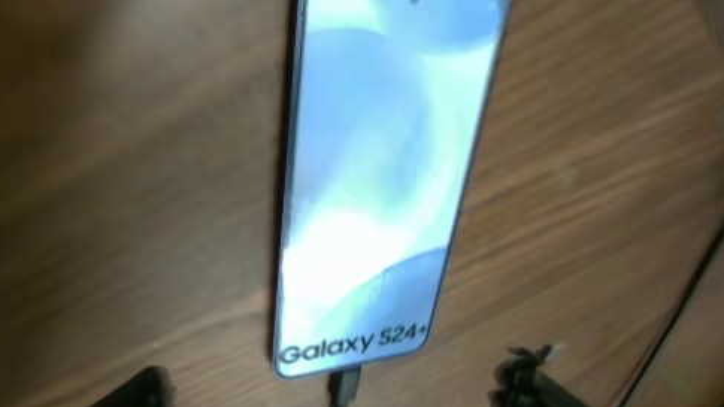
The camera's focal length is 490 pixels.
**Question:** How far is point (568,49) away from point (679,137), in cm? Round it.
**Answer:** 11 cm

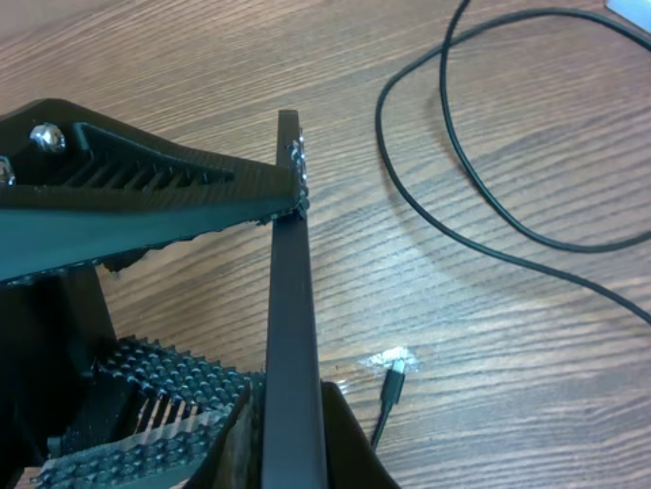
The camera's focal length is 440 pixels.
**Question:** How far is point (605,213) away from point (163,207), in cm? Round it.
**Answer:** 32 cm

